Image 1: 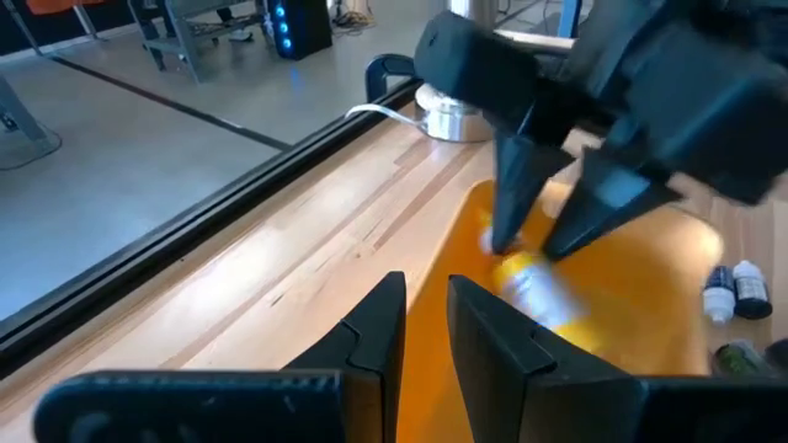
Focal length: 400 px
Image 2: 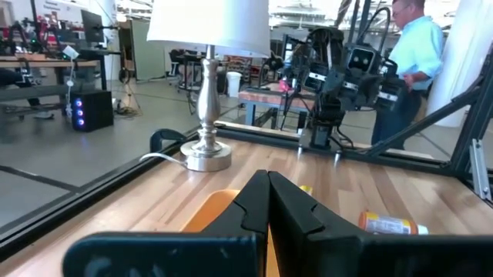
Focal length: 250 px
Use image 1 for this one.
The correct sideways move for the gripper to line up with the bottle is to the right.
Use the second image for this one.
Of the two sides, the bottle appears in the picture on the right.
